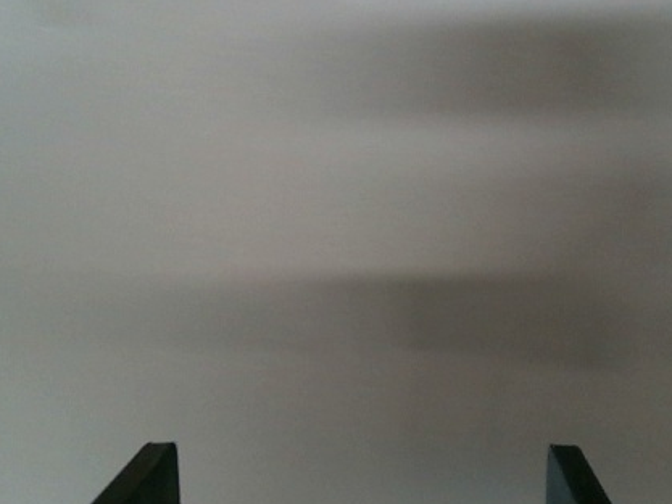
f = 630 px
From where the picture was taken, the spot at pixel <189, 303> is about 10.8 inches away.
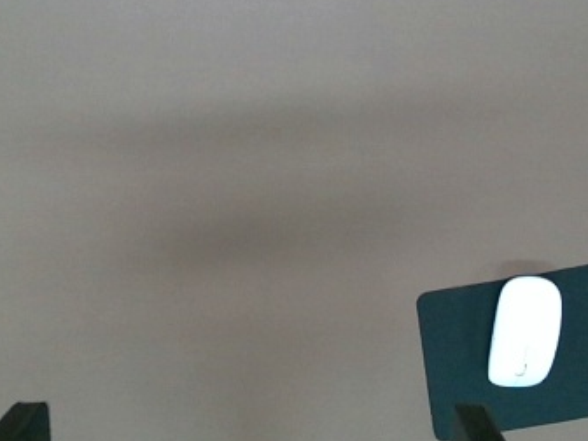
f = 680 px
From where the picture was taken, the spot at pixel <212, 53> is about 21.1 inches away.
